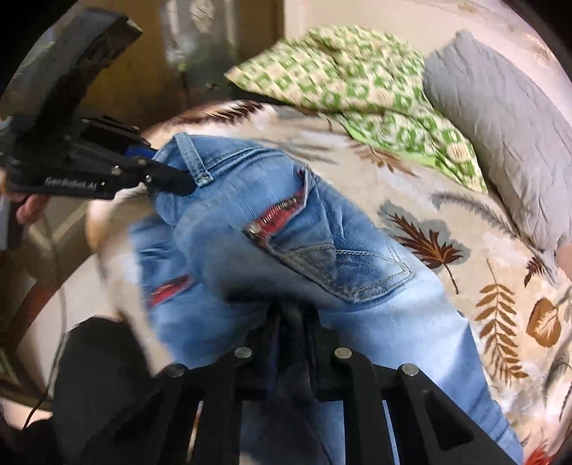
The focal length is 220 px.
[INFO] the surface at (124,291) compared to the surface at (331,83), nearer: the surface at (124,291)
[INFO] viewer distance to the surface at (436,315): 11.8 cm
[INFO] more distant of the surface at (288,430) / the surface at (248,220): the surface at (248,220)
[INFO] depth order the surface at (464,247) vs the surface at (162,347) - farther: the surface at (464,247)
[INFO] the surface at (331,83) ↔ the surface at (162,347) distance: 53.2 cm
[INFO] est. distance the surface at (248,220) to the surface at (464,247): 29.6 cm
